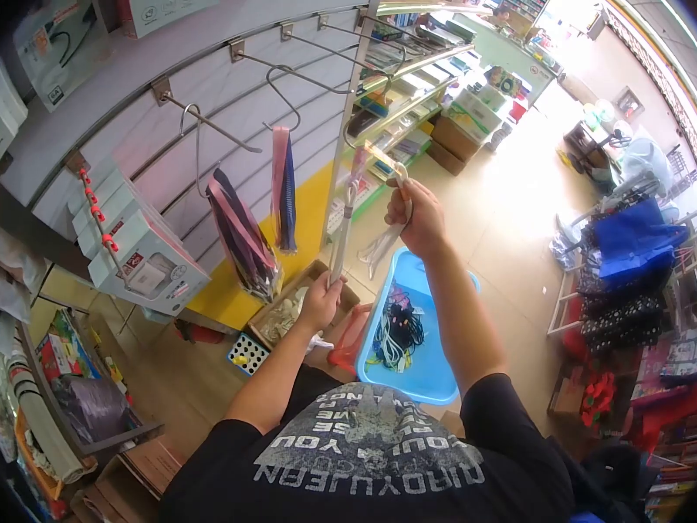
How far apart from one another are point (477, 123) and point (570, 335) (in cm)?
173.9

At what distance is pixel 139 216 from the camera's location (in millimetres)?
184

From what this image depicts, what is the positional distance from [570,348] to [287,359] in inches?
85.91

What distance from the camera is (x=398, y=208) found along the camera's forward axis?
39.1 cm

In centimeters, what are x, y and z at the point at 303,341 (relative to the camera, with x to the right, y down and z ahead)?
(-8.0, 14.4, 45.9)

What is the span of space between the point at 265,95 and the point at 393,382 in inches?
38.44

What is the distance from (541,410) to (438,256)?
85.97 inches

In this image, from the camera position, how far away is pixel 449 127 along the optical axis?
5.458ft

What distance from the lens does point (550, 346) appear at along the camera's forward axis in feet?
5.57

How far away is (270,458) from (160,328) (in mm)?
1739

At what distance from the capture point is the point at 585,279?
4.267 feet

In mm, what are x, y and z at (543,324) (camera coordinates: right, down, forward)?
(1648, 530, 1770)

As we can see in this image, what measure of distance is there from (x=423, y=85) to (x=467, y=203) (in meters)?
1.01

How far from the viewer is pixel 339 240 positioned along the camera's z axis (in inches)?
62.24

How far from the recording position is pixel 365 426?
1.027ft

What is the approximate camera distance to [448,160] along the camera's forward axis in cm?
191.2

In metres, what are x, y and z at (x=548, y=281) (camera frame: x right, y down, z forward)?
(1.795, 0.177, 1.907)

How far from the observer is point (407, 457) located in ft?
0.73
